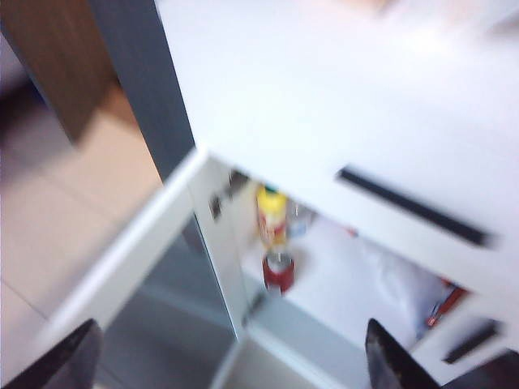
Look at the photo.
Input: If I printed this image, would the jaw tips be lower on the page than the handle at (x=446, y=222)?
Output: Yep
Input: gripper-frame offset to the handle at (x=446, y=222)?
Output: Right: 0.167 m, down: 0.114 m and forward: 0.210 m
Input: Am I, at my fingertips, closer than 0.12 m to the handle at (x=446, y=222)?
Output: Nope
